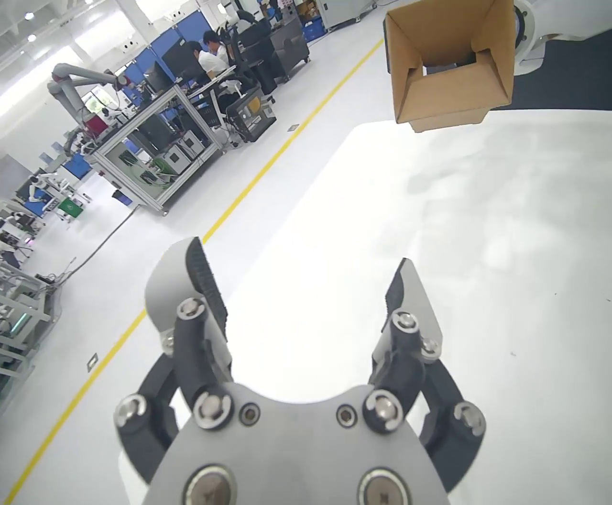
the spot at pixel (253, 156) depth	8.3 feet
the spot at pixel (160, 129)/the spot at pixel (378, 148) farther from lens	The spot at pixel (160, 129)
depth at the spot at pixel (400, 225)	1.4 feet
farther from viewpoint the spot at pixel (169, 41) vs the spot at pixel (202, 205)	The spot at pixel (169, 41)
